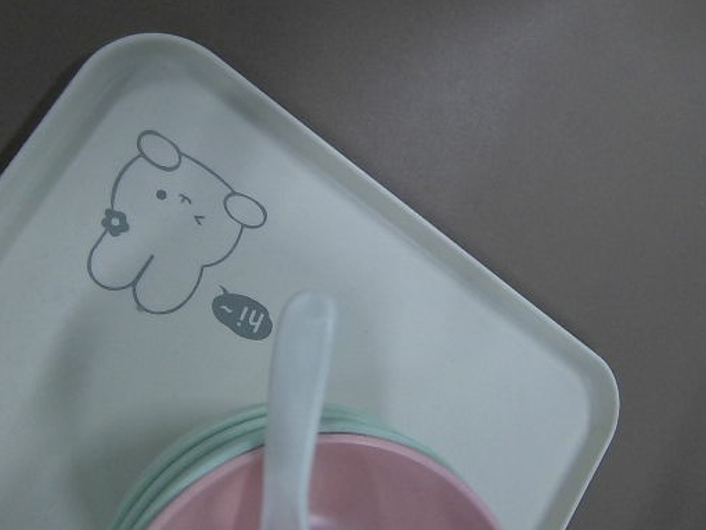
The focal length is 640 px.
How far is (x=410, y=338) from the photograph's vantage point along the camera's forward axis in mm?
305

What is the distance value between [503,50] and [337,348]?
0.17 meters

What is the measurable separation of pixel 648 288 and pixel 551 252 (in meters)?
0.07

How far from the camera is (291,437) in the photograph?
20.6cm

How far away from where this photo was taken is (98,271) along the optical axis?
9.94 inches

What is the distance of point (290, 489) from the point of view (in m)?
0.21

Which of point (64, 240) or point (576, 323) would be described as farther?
point (576, 323)

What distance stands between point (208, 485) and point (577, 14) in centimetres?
29.3

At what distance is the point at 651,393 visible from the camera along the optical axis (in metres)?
0.37

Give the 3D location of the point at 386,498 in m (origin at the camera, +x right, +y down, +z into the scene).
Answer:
(0.012, 0.085, 0.232)

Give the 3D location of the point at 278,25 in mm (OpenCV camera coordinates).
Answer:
(-32, -102, 279)

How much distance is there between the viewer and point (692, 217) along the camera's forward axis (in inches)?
14.74

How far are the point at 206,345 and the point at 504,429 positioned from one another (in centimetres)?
15.9

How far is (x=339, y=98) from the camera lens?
0.951ft

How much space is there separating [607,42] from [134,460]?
0.31 meters

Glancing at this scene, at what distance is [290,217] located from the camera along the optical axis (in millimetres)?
281

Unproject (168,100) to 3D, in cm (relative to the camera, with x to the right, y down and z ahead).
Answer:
(-7.4, -6.6, 26.1)

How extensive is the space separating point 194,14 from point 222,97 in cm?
3.4

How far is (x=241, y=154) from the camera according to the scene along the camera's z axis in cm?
27.3

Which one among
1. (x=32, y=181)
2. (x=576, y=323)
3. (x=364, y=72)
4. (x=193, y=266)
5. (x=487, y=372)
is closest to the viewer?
(x=32, y=181)

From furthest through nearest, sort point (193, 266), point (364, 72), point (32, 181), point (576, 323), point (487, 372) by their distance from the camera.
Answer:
1. point (576, 323)
2. point (487, 372)
3. point (364, 72)
4. point (193, 266)
5. point (32, 181)

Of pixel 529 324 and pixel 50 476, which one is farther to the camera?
pixel 529 324
